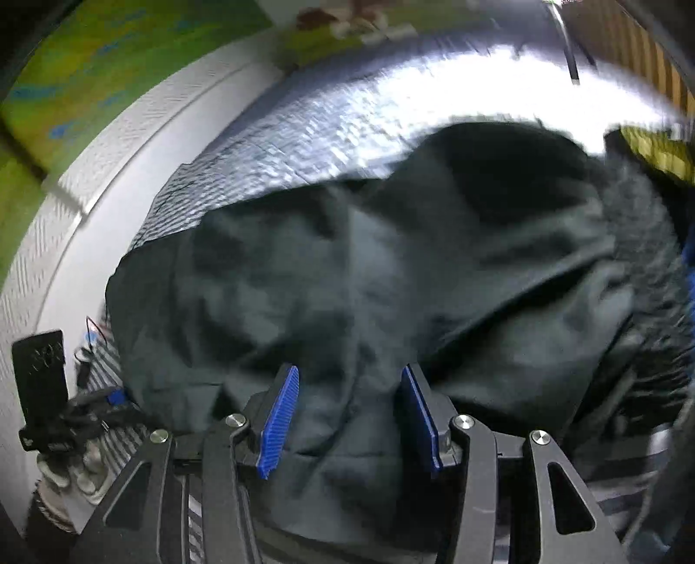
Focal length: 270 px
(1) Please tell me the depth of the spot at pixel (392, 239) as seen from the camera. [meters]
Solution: 0.172 m
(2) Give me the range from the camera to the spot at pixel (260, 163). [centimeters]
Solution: 38.1 cm
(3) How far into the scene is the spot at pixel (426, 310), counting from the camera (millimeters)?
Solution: 145 mm
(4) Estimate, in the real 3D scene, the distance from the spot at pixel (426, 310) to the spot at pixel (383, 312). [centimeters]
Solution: 2.6 cm
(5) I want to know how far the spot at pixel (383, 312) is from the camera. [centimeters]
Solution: 15.6 cm
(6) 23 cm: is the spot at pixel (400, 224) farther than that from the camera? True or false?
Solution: false
